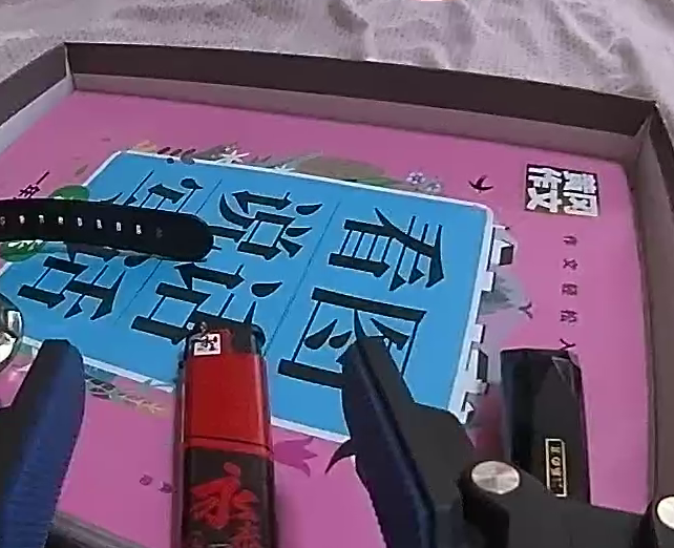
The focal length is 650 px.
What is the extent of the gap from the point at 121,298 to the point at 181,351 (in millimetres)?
34

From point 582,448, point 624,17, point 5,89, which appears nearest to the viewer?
point 582,448

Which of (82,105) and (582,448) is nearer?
(582,448)

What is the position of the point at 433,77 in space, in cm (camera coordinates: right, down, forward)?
(4.4, -8.5, 27.4)

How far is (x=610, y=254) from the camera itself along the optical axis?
0.735ft

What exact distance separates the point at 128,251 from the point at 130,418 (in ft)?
0.247

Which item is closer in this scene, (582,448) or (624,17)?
(582,448)

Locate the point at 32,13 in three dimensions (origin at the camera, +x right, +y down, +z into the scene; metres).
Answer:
(-0.226, -0.194, 0.416)

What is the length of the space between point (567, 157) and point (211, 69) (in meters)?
0.174

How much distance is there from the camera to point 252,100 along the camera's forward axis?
0.987 ft

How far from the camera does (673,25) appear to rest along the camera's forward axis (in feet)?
1.301

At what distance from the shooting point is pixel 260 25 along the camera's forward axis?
390 millimetres

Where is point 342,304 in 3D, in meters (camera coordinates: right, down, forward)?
(0.002, 0.010, 0.210)

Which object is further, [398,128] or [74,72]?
[74,72]

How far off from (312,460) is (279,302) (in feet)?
0.196

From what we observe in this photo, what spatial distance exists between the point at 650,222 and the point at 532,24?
8.42 inches

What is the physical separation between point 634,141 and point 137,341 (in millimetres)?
219

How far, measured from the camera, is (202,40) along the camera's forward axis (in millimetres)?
379

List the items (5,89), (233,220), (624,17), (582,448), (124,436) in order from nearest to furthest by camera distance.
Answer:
(582,448) → (124,436) → (233,220) → (5,89) → (624,17)

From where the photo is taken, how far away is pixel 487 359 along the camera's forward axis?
7.59 inches

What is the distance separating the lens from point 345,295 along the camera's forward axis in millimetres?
213

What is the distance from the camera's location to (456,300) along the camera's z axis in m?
0.211

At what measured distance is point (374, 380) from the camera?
0.107 meters
